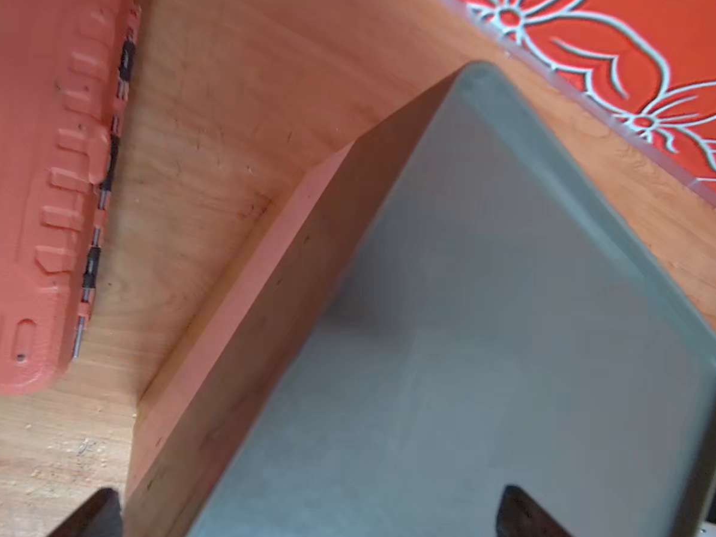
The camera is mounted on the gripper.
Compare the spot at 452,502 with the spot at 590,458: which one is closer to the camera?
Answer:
Comparing how far the spot at 452,502 and the spot at 590,458 are from the camera, the nearer is the spot at 452,502.
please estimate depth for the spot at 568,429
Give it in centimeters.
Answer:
The estimated depth of the spot at 568,429 from the camera is 16.6cm.
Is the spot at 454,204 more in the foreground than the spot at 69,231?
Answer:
yes
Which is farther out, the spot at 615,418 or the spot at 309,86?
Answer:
Out of the spot at 615,418 and the spot at 309,86, the one further from the camera is the spot at 309,86.
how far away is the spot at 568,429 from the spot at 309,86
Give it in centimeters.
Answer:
The spot at 568,429 lies at a distance from the spot at 309,86 of about 29.4cm.
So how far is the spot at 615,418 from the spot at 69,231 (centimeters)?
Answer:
Taking depth into account, the spot at 615,418 and the spot at 69,231 are 27.9cm apart.
